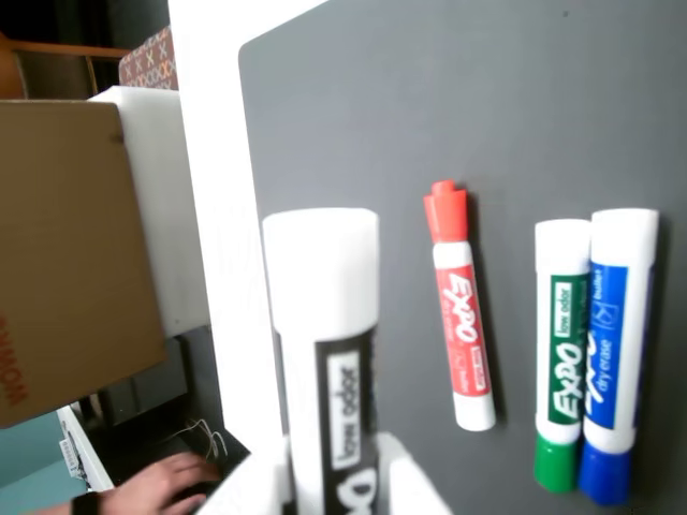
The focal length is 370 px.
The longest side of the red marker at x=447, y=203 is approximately 122 millimeters.
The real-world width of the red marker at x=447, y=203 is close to 17 millimeters.
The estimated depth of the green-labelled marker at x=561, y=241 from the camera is 142 millimeters.
